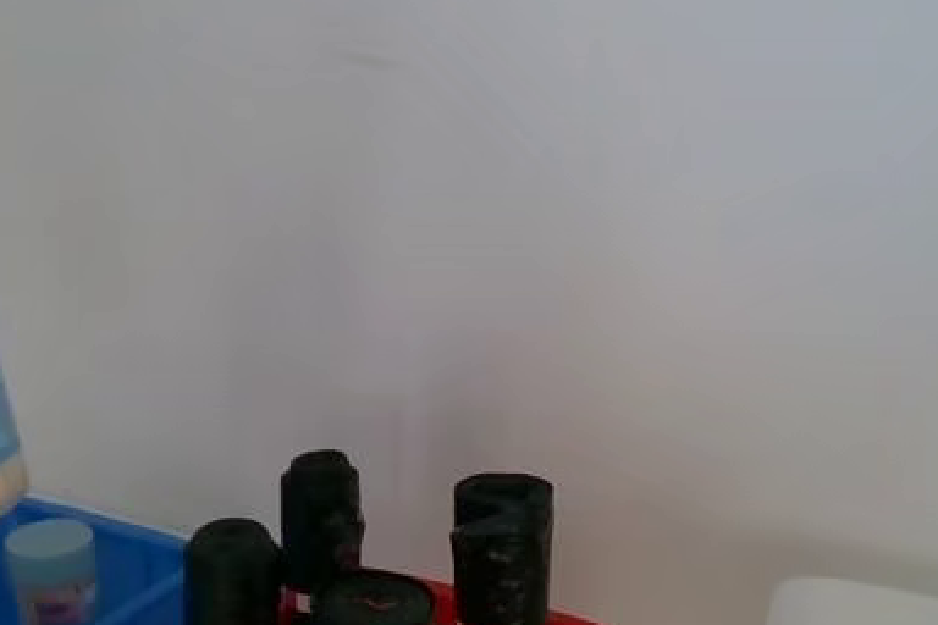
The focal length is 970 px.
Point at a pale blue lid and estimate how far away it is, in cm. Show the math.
Pixel: (47, 550)
Endpoints: (6, 558), (90, 547)
Span in the image = sqrt((90 - 6)**2 + (558 - 547)**2) = 85 px
True span ~ 4.7 cm
Distance from the camera = focal length * true span / span in the image = 970 * 4.7 / 85 = 53.6 cm
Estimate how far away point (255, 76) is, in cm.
60.5
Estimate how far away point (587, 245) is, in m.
0.548
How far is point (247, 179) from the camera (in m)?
0.632
